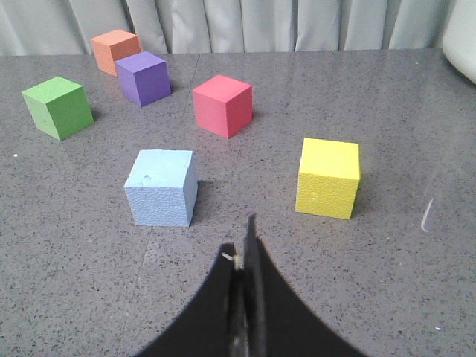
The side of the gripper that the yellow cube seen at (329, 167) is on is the right.
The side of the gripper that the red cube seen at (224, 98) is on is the left.
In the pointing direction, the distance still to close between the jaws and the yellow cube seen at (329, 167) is 26cm.
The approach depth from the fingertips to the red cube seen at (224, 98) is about 40cm.
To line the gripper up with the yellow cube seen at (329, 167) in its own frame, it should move 9cm to the right and 6cm down.
